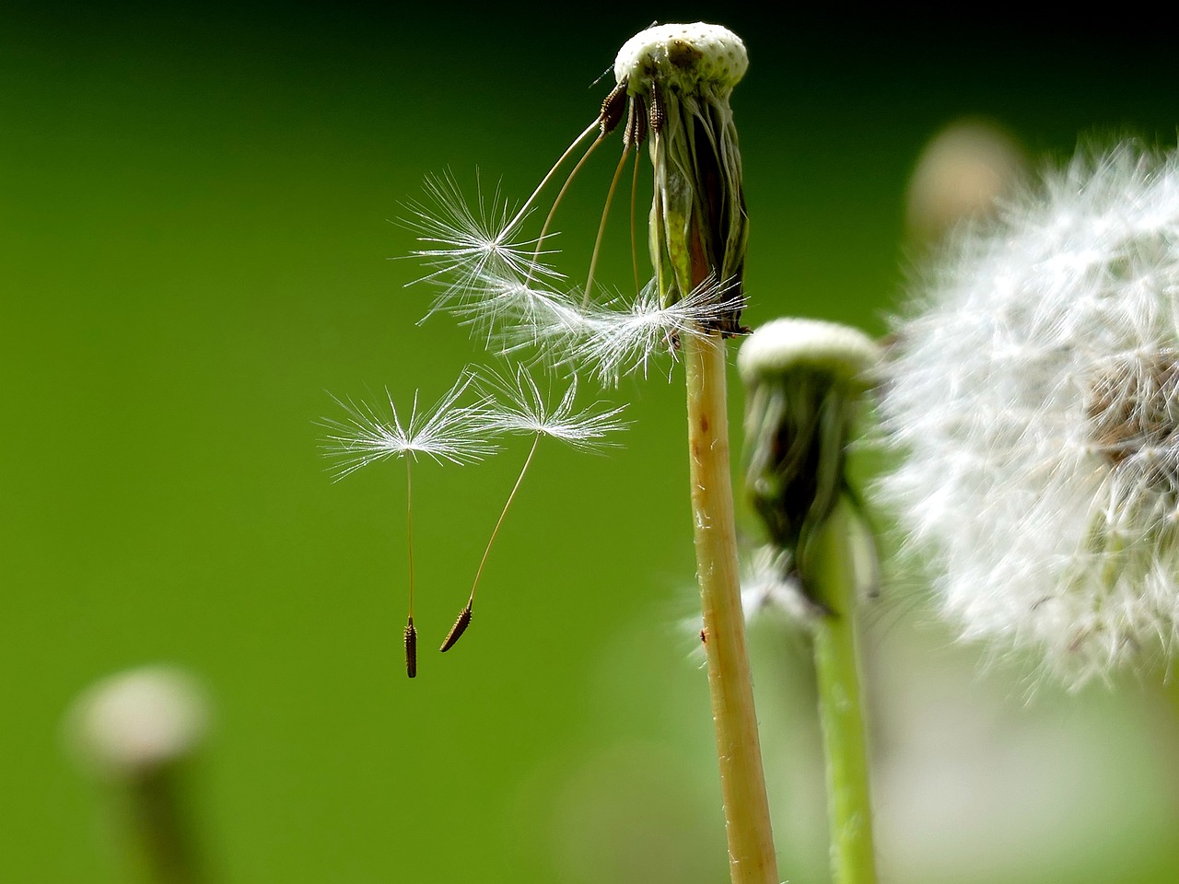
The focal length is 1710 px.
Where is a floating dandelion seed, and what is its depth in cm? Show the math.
Location: (409, 443)
Opposite edges: (409, 677), (416, 394)
Apparent size = √((416 − 409)² + (677 − 394)²) = 283 px
Physical size ≈ 1.5 cm
Distance = focal length × physical size / apparent size = 1710 × 1.5 / 283 = 9.1 cm
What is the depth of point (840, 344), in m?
0.097
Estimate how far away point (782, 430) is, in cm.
9.8
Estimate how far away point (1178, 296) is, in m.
0.104
